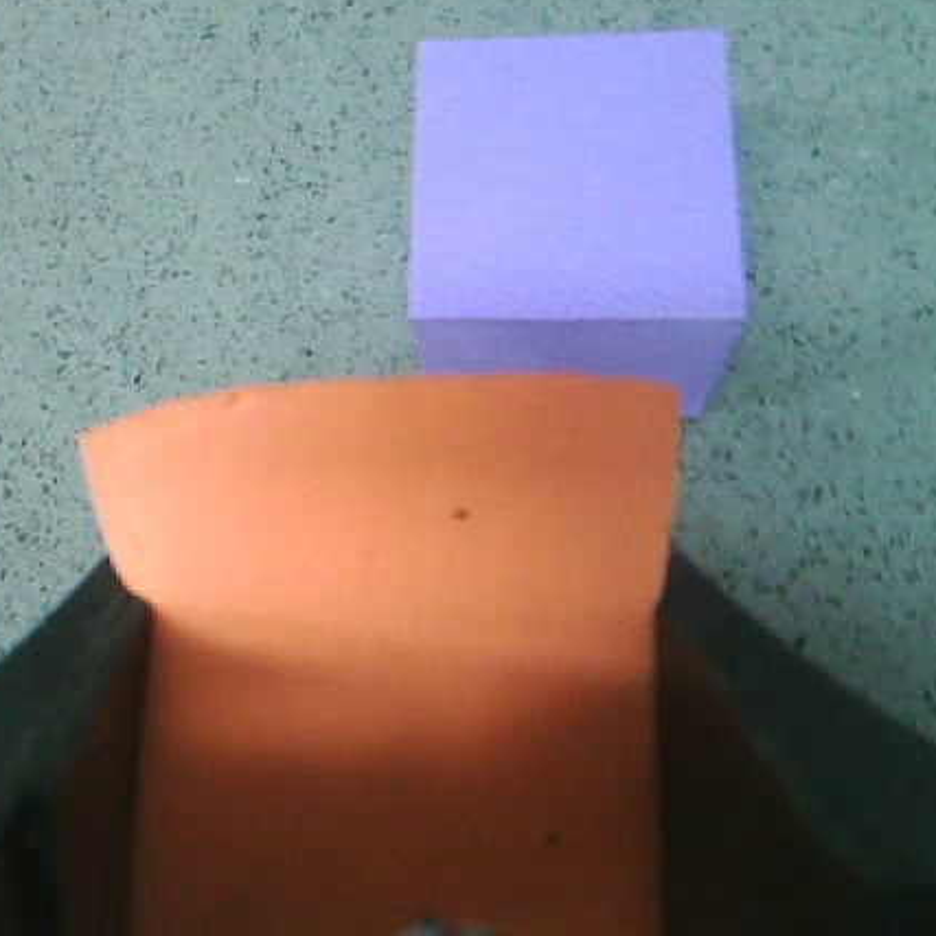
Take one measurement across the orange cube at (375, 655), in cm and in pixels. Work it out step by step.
Actual size ≈ 4.6 cm
Opposite edges: (152, 655), (654, 655)
Apparent size = 654 - 152 = 502 px
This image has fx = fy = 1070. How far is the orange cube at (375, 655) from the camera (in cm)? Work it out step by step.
Distance = focal length × actual size / apparent size = 1070 × 4.6 / 502 = 9.8 cm
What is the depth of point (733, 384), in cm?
24.6
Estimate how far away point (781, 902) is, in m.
0.074
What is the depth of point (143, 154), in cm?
28.7
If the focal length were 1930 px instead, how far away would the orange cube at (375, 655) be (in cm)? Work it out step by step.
Distance = focal length × actual size / apparent size = 1930 × 4.6 / 502 = 17.7 cm
